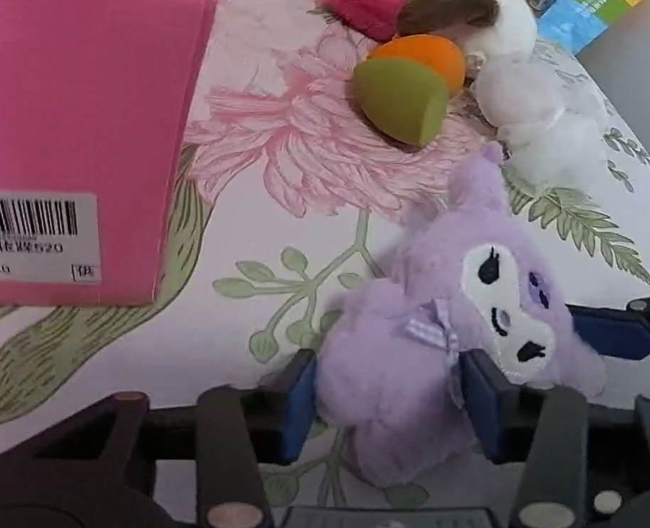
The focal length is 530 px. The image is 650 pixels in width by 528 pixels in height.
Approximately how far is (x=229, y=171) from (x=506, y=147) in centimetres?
15.5

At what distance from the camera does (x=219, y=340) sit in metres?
0.167

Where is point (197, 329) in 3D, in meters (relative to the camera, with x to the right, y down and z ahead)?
(-0.041, 0.021, 0.166)

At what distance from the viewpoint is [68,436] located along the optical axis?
0.080 metres

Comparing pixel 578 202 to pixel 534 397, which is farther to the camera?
pixel 578 202

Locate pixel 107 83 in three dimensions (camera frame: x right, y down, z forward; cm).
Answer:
(-4.1, -3.3, 9.0)

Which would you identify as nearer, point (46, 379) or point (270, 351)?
point (46, 379)

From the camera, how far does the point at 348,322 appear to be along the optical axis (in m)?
0.154

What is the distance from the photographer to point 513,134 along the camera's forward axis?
26.8 cm

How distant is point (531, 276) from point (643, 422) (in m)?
0.102

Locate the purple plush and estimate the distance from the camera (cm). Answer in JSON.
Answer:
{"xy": [417, 340], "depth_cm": 14.8}

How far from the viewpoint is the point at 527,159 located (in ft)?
0.862

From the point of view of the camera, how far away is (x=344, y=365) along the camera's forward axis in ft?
0.472

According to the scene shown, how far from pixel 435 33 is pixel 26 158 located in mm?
240

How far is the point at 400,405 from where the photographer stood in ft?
0.462

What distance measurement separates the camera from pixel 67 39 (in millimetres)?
80

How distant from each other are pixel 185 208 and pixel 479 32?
19.5cm

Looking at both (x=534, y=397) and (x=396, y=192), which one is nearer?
(x=534, y=397)
